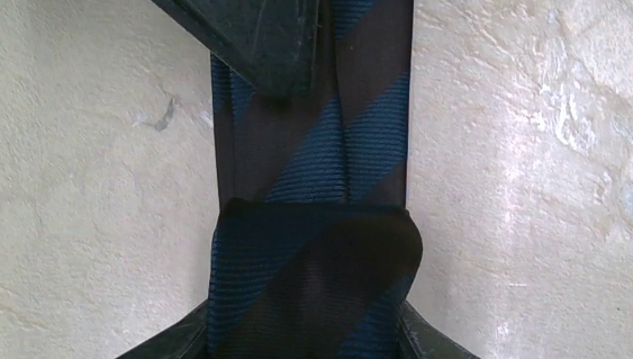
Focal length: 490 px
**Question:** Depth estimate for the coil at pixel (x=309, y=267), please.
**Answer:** About 109mm.

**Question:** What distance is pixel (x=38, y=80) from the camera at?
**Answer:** About 160mm.

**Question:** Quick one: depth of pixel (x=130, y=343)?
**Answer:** About 158mm.

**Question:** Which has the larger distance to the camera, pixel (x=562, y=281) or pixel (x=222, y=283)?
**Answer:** Pixel (x=562, y=281).

